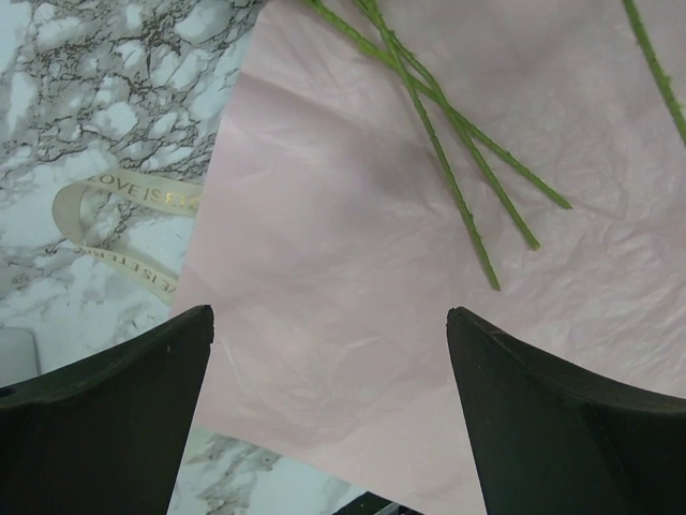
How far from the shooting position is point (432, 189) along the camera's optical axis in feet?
1.006

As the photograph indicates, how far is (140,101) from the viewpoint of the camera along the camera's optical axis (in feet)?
0.973

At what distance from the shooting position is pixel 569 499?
0.236 ft

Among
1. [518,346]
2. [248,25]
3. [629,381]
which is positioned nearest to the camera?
[518,346]

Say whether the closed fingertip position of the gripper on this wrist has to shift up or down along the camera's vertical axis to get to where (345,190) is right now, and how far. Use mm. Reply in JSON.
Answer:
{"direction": "up", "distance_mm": 72}

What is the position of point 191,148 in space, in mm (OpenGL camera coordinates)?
(-112, 83, -304)

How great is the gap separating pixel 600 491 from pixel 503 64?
28.8 centimetres

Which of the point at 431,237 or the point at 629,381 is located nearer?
the point at 431,237

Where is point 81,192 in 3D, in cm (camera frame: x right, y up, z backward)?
(-19.8, 5.3, -31.2)

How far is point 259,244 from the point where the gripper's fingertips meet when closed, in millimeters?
182

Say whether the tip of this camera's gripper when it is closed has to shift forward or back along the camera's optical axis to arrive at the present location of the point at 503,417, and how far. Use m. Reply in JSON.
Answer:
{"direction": "back", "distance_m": 0.051}

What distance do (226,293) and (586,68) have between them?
1.003 ft

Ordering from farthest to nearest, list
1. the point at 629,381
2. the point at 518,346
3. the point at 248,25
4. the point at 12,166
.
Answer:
the point at 629,381 → the point at 12,166 → the point at 248,25 → the point at 518,346

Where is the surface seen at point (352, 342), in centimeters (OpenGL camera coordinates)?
(0.5, -6.4, -33.6)

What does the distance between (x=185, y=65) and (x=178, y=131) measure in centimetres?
4.5

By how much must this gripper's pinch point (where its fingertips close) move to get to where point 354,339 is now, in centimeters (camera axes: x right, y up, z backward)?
(1.3, -4.3, -18.7)

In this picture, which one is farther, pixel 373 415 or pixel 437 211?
pixel 373 415

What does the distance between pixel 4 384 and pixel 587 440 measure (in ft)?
1.265

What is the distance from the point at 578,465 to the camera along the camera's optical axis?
0.067 m

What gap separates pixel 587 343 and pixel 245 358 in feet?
0.902

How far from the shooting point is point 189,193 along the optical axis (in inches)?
12.20

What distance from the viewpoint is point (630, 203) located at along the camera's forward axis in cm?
30.6

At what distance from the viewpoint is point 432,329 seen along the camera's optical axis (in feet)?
1.091

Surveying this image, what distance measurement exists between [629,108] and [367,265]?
21.5 centimetres

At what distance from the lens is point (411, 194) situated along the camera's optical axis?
12.11 inches

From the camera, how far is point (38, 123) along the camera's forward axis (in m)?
0.301
